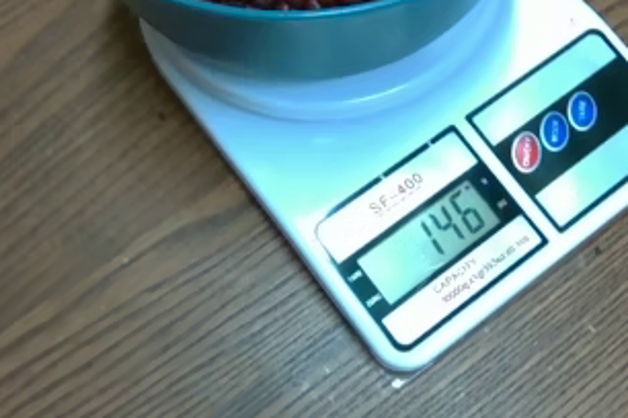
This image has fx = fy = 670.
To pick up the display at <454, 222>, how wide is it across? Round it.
The display at <454, 222>: about 0.02 metres.
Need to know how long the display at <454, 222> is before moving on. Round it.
Roughly 0.05 metres.
